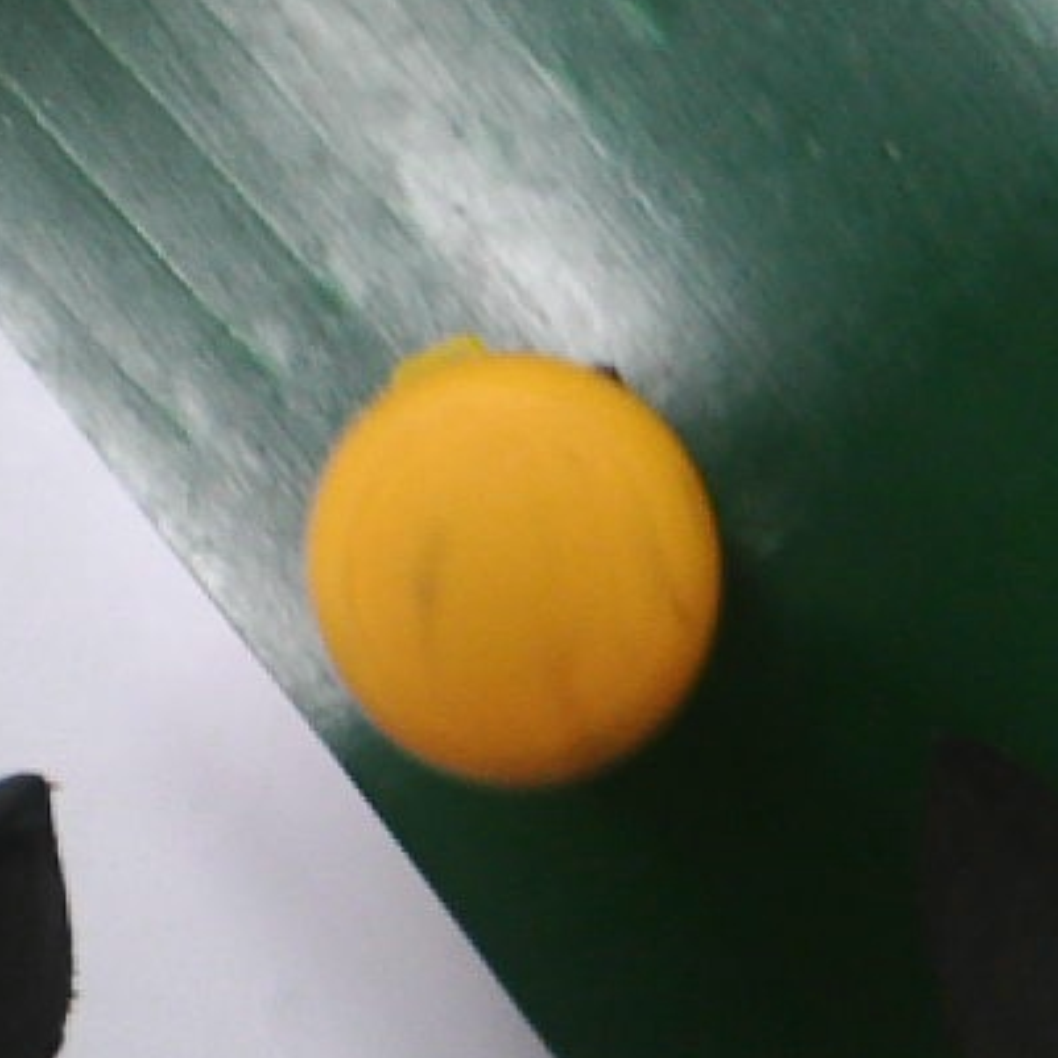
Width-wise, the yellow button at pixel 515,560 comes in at 35 millimetres.
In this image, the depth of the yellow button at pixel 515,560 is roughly 100 millimetres.
